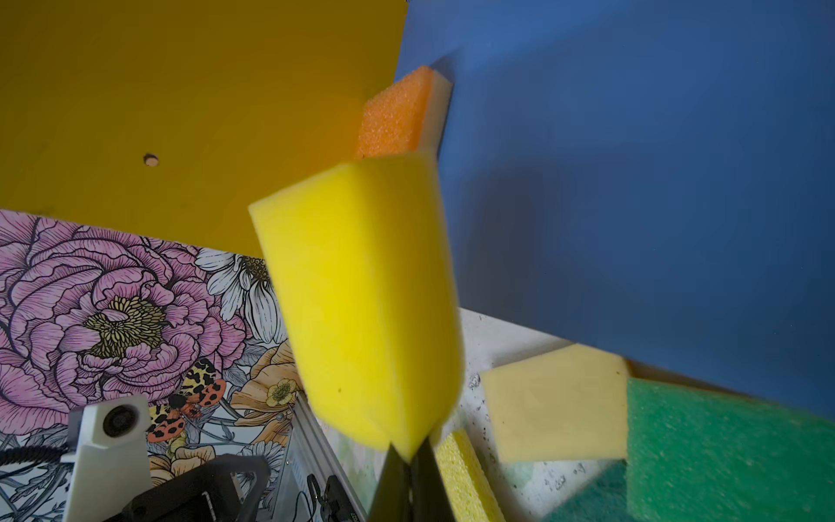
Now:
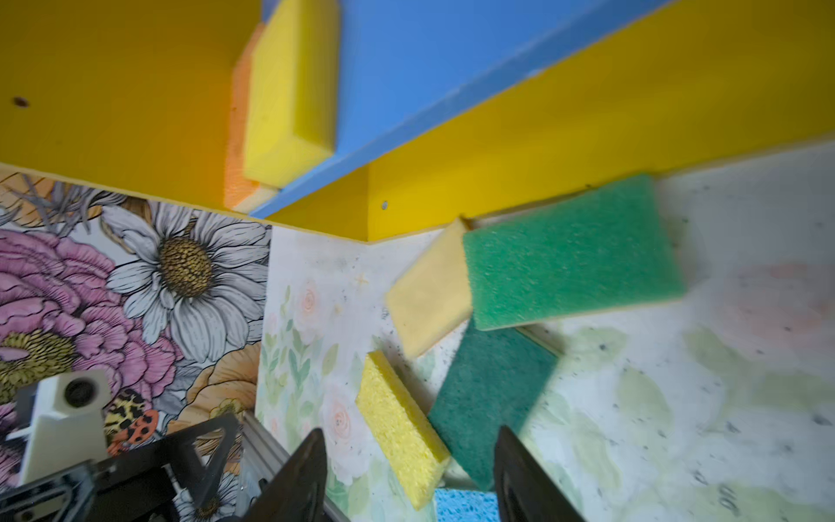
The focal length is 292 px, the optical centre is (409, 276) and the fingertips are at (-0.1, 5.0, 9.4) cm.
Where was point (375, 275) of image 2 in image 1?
[468, 331]
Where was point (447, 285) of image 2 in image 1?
[578, 412]
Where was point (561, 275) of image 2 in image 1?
[795, 519]
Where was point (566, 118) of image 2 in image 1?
out of view
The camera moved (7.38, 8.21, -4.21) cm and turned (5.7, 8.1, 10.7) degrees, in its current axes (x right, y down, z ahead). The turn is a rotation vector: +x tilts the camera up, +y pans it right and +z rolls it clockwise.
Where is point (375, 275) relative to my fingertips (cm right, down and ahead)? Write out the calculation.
In image 1: (468, 331)
Lens distortion: small
Without the rotation = (468, 331) rotated by (-5.7, -8.1, -10.7) degrees = (439, 352)
Shift in y = 352 - 275 = 77 px
Pixels from centre = 352 - 276 = 76 px
Depth = (focal length * move down - pixels from centre * move ahead) / shift = (292 * 8.21 - 76 * (-4.21)) / 77 = (2397.32 - (-319.96)) / 77 = 2717.28 / 77 = 35.3 cm
Right of the camera = (x - centre x) * depth / focal length = (375 - 409) * 35.3 / 292 = -4.1 cm
Down from the camera = (y - centre y) * depth / focal length = (275 - 276) * 35.3 / 292 = -0.1 cm
Offset = (right, down, depth) - fingertips = (-4.1, -0.1, 35.3) - (-0.1, 5.0, 9.4) = (-4.0, -5.1, 25.9) cm
Is that point where the fingertips would close? no
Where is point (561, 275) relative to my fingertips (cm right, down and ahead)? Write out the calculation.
In image 1: (795, 519)
Lens distortion: small
Without the rotation = (795, 519) rotated by (-5.7, -8.1, -10.7) degrees = (754, 457)
Shift in x = 754 - 561 = 193 px
Pixels from centre = 754 - 409 = 345 px
Depth = (focal length * move right - pixels from centre * move ahead) / shift = (292 * 7.38 - 345 * (-4.21)) / 193 = (2154.96 - (-1452.45)) / 193 = 3607.41 / 193 = 18.7 cm
Right of the camera = (x - centre x) * depth / focal length = (561 - 409) * 18.7 / 292 = 9.7 cm
Down from the camera = (y - centre y) * depth / focal length = (275 - 276) * 18.7 / 292 = -0.1 cm
Offset = (right, down, depth) - fingertips = (9.7, -0.1, 18.7) - (-0.1, 5.0, 9.4) = (9.8, -5.1, 9.3) cm
Is that point where the fingertips would close? no
